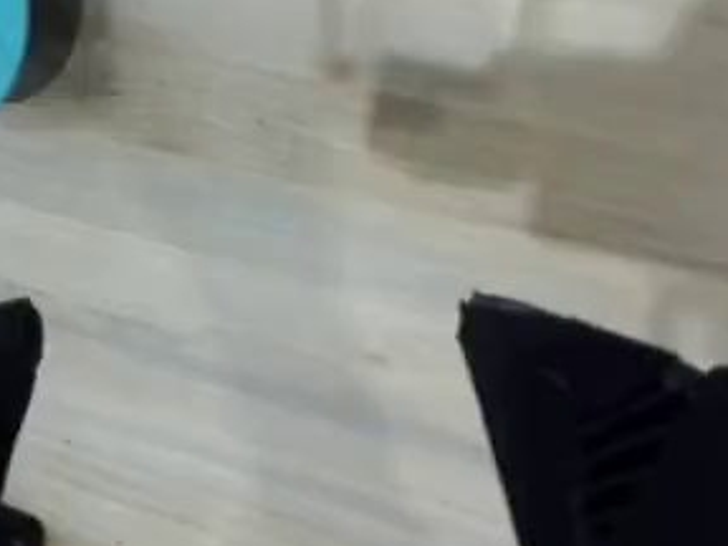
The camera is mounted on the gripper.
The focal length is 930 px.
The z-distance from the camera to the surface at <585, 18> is 34.9 centimetres.
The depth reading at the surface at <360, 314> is 42.0 centimetres.
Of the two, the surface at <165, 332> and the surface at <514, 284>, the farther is the surface at <165, 332>.
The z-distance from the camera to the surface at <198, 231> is 42.9 centimetres.
